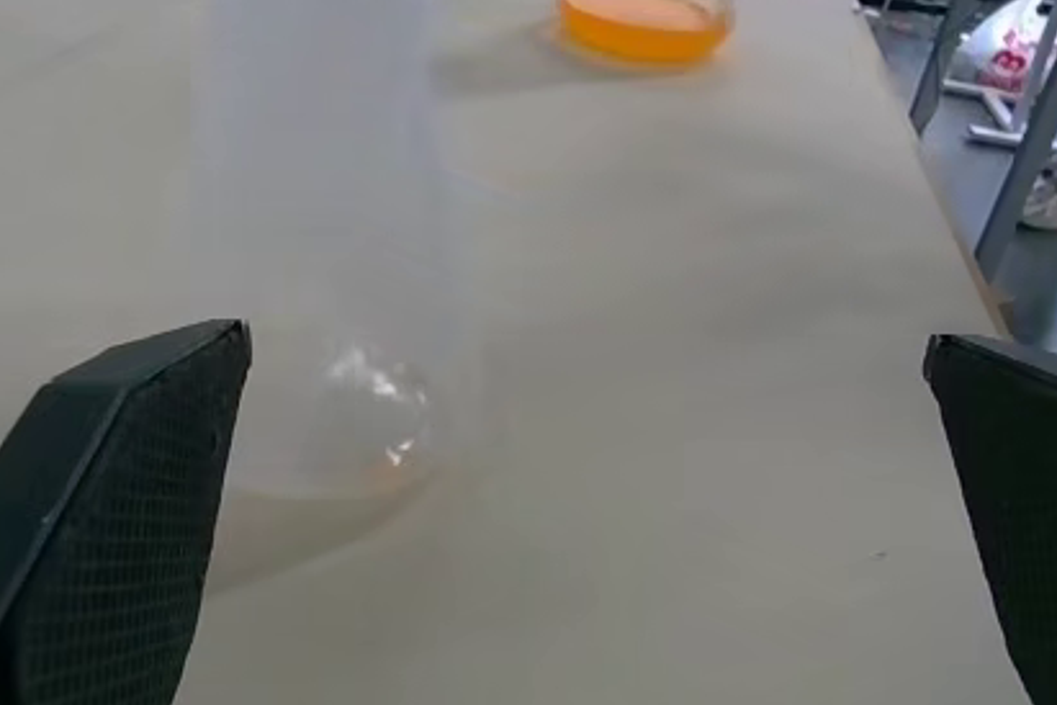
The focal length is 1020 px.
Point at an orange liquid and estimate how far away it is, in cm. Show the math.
Pixel: (631, 24)
Endpoints: (562, 15), (725, 38)
Size in the image = sqrt((725 - 562)**2 + (38 - 15)**2) = 165 px
Actual size ~ 8.1 cm
Depth = focal length * actual size / size in the image = 1020 * 8.1 / 165 = 50.1 cm
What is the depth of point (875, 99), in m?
0.523
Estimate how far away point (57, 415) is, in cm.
7.3
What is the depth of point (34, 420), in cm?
7.3
